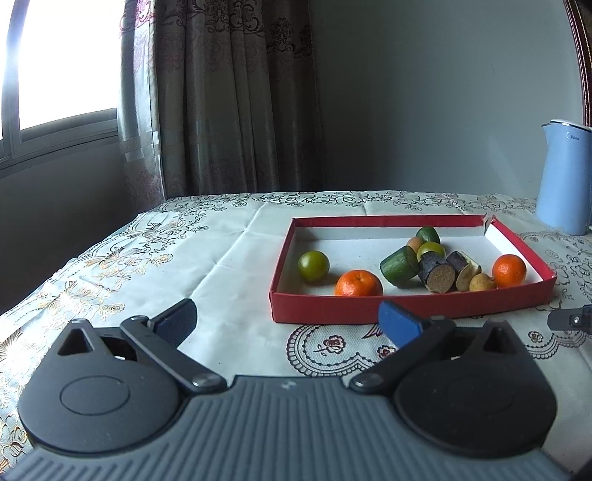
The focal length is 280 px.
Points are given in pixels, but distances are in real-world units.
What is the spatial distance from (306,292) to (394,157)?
1027mm

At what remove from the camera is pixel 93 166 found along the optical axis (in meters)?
0.650

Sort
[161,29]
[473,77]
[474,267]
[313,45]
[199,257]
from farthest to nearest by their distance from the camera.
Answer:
1. [313,45]
2. [473,77]
3. [161,29]
4. [199,257]
5. [474,267]

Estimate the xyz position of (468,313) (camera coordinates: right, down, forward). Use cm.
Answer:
(16.7, 7.3, 20.8)

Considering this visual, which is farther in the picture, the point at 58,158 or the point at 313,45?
the point at 313,45

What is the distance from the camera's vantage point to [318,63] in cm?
114.9

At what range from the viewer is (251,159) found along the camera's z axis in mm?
924

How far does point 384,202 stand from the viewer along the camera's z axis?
522mm

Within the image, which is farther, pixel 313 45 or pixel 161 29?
pixel 313 45

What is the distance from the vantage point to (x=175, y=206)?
2.029ft

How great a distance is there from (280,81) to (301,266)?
1.043m

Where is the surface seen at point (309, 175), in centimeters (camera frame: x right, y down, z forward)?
(10.2, -28.6, 132.5)

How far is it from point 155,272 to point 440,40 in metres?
1.254

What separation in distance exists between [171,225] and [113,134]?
46.4 cm

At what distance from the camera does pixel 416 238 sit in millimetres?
320

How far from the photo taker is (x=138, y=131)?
0.653m

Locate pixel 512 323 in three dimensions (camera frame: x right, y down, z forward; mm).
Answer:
(218, 87, 191)

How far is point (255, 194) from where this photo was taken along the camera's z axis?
0.646m

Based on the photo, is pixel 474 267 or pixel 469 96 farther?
pixel 469 96

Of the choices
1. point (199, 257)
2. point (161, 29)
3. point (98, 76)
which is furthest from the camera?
point (98, 76)

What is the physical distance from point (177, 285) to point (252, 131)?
29.12 inches

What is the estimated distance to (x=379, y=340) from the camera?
21.0 centimetres

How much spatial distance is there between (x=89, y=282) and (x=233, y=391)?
0.364 m
